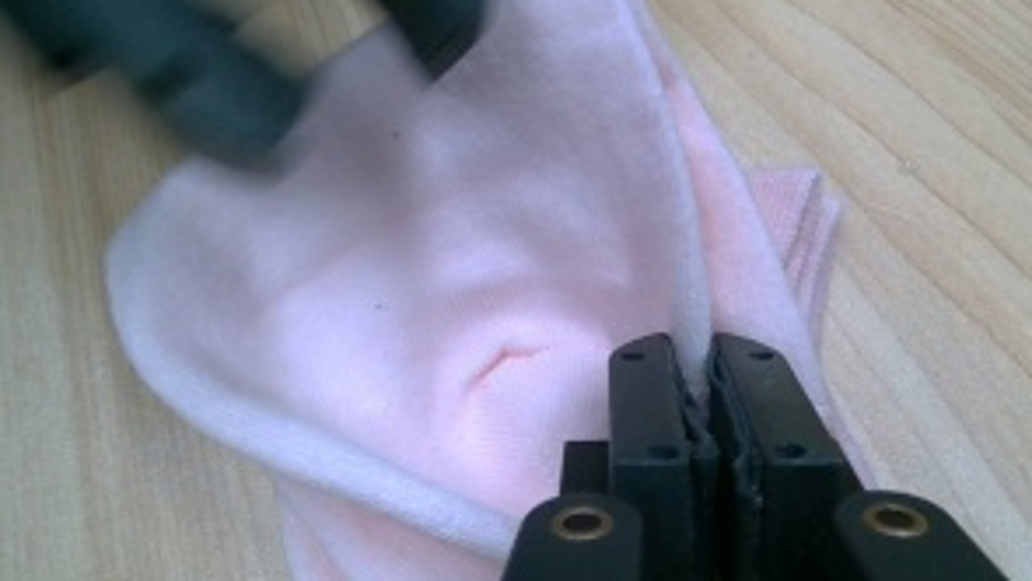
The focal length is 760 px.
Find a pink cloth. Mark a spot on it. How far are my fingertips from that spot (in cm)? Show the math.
Where the fingertips would meet: pixel (685, 390), depth ≈ 11.2 cm
Pink cloth: pixel (376, 302), depth ≈ 10.7 cm
Forward = object depth - fingertip depth = 10.7 - 11.2 = -0.5 cm
Right of the fingertips ≈ -4.4 cm
Down from the fingertips ≈ -1.3 cm
Straight-line distance = √(forward² + right² + down²) = √((-0.5)² + (-4.4)² + (-1.3)²) = 4.6 cm
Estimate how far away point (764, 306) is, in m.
0.10
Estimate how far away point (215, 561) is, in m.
0.11
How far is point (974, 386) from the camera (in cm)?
12.6
